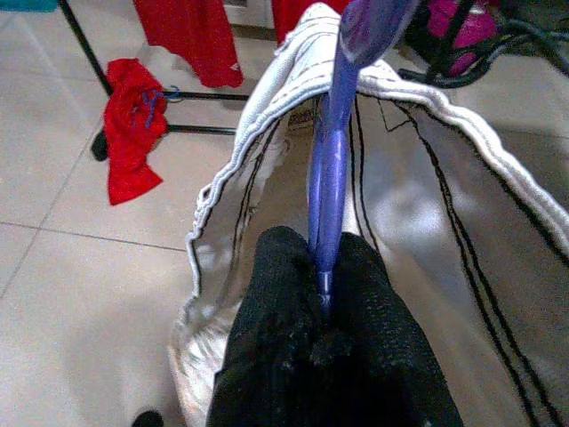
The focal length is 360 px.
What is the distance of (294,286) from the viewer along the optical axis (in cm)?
6.6

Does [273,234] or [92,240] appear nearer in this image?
[273,234]

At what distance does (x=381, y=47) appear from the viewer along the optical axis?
5.6cm

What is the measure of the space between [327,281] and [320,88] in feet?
0.138

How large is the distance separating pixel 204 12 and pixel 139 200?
0.467 metres

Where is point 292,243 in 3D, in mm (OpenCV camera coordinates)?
(2, 7, 79)

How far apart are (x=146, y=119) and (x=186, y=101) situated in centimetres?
15.5

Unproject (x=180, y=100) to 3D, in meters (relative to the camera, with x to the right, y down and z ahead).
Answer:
(-0.305, -0.318, 1.060)

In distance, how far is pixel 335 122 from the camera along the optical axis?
0.070 meters

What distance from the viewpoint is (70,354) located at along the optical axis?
736 mm

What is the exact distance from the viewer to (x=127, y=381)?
2.341 feet

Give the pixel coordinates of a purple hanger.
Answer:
(334, 170)

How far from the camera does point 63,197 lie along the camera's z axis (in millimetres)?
905

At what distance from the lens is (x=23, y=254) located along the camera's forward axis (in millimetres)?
838

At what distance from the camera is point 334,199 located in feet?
0.240

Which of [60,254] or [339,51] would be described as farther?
[60,254]

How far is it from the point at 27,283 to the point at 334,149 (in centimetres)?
95.1
